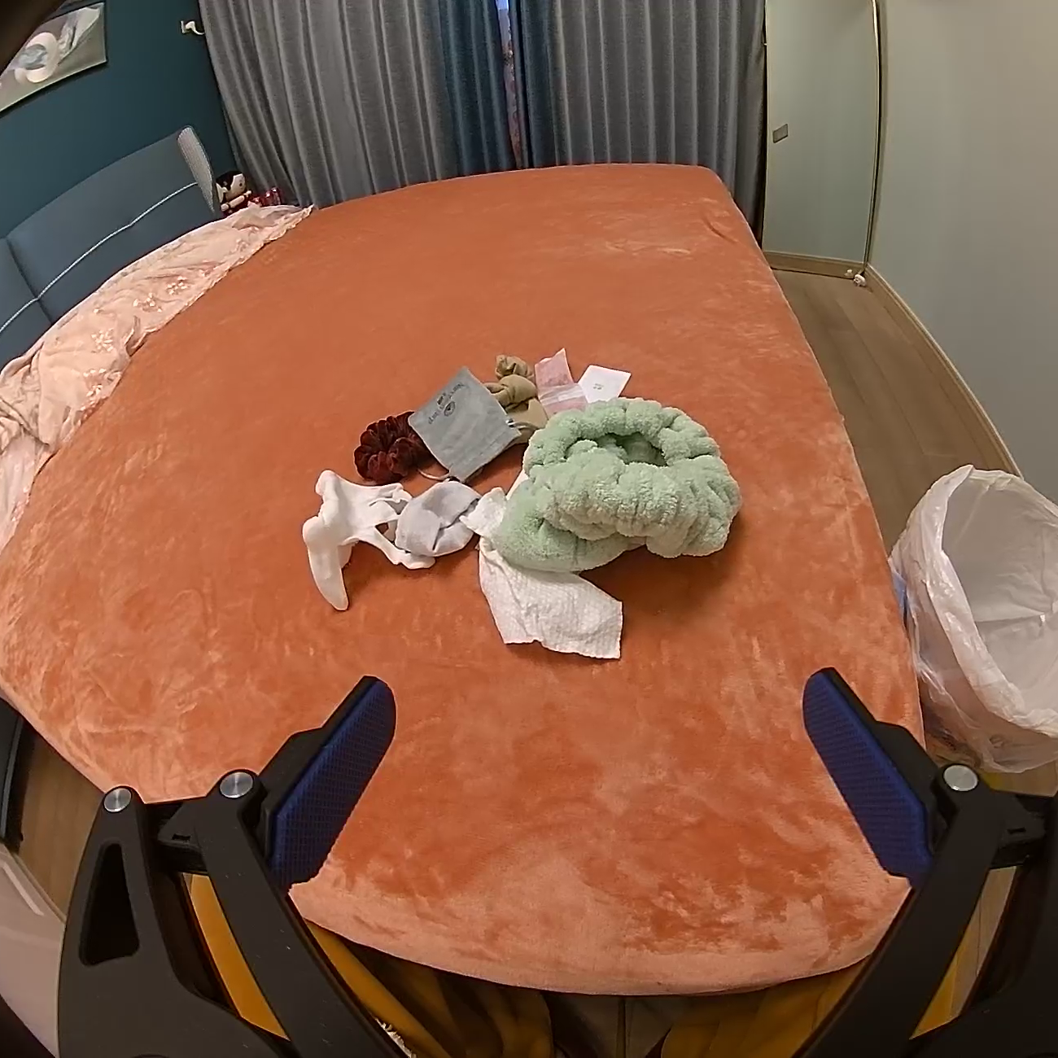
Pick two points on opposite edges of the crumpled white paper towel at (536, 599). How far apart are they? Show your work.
True size ≈ 11.5 cm
Endpoints: (478, 547), (602, 658)
Size in the image = √((602 - 478)² + (658 - 547)²) = 166 px
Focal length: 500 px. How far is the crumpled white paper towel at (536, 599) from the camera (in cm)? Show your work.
Depth = focal length · true size / size in the image = 500 · 11.5 / 166 = 34.6 cm
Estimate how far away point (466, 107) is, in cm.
140.9
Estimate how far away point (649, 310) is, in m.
0.602
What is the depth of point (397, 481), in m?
0.440
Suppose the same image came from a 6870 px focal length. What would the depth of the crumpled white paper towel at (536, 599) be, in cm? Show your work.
Depth = focal length · true size / size in the image = 6870 · 11.5 / 166 = 475.9 cm
